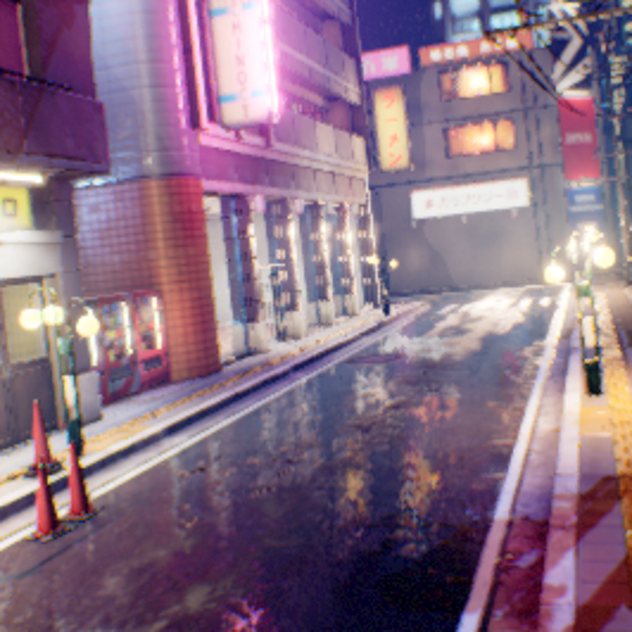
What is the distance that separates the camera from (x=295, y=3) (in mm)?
27858

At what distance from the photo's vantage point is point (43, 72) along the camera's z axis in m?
11.7

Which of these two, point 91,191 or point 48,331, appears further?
point 91,191

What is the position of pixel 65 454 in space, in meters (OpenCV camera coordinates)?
(-3.54, 1.93, 11.40)

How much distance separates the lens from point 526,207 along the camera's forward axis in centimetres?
3835

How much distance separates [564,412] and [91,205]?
11710 millimetres

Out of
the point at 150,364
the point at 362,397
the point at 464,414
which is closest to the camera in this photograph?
the point at 464,414

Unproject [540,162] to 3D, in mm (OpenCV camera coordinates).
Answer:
(11504, -7905, 37447)

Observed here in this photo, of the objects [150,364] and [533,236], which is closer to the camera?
[150,364]

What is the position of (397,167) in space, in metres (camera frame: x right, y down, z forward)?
(3.38, -6.08, 30.11)

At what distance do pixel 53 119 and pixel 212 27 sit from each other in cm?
742

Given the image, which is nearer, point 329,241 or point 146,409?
point 146,409

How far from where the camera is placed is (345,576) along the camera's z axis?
656 centimetres

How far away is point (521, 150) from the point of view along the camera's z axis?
38.1 metres

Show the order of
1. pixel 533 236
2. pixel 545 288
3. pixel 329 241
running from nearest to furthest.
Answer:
1. pixel 329 241
2. pixel 545 288
3. pixel 533 236

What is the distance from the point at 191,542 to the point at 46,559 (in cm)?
142

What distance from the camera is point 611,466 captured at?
25.5ft

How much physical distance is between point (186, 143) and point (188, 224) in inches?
72.1

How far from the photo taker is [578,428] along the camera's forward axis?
368 inches

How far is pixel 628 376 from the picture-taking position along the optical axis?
1203cm

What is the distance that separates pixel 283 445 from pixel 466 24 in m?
61.9

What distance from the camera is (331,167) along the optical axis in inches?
1041

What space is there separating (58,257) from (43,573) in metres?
6.63
